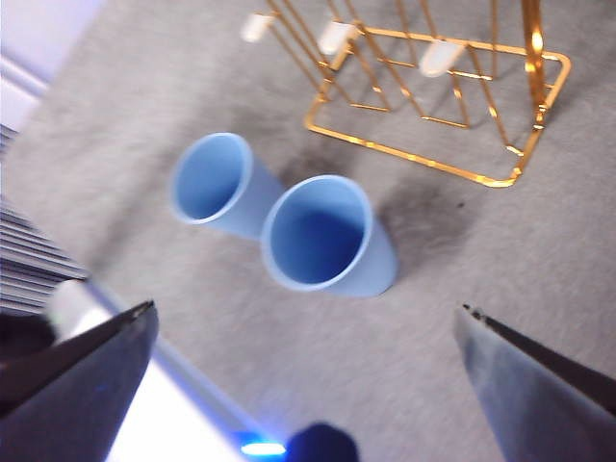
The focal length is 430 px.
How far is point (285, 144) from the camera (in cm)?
47.9
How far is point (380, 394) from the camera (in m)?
0.08
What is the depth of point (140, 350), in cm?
10.2
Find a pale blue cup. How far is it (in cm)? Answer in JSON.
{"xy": [323, 241], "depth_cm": 37.9}
